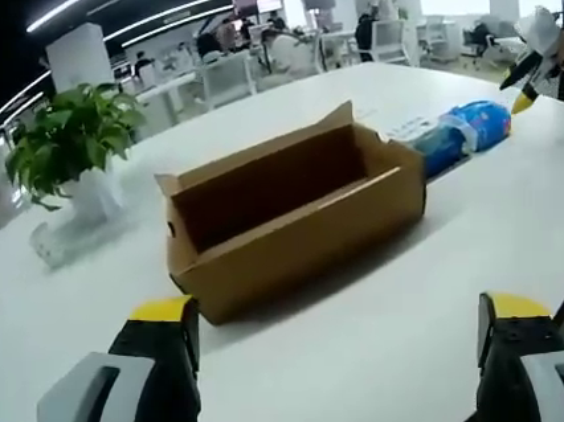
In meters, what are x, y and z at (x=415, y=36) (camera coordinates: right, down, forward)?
(1.967, -2.679, 3.344)

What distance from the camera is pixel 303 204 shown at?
42.1cm

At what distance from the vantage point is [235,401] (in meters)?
0.22

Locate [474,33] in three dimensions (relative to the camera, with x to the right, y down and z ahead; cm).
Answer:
(300.5, -282.7, 303.5)

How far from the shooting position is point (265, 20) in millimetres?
2937

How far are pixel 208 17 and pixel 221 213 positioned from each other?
653.9 centimetres

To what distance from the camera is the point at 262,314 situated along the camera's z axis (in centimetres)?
28.8

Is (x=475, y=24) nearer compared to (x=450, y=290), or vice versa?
(x=450, y=290)

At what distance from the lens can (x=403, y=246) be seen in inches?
11.87

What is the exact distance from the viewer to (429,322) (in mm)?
221

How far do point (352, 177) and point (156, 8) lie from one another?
6.54 meters

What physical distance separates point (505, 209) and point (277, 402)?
348 millimetres

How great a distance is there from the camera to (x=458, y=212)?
1.017 feet

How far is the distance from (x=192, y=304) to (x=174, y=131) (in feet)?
3.34

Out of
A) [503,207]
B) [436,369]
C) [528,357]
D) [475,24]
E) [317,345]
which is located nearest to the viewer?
[528,357]

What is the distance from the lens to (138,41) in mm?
4870

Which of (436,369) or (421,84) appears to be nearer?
(436,369)
